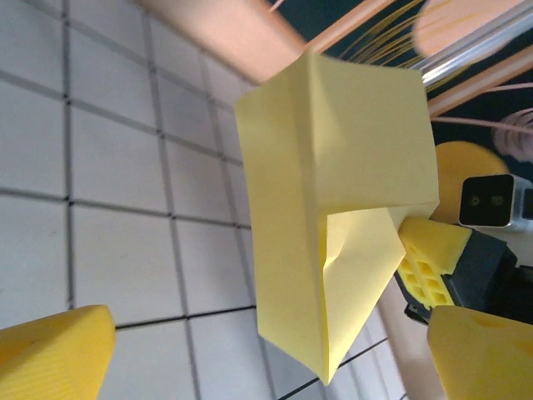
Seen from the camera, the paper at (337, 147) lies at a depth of 20 cm.
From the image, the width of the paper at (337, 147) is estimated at 12 cm.
